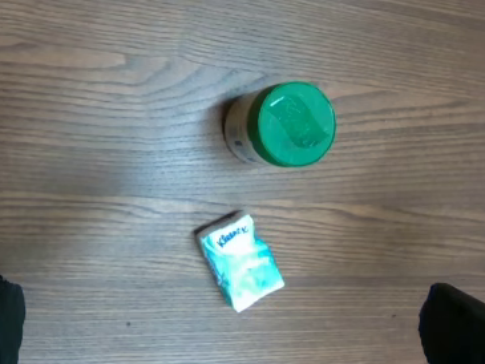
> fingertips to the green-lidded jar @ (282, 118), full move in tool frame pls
right 0.049 m; down 0.050 m; forward 0.227 m
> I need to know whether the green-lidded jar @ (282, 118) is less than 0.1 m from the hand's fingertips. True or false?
false
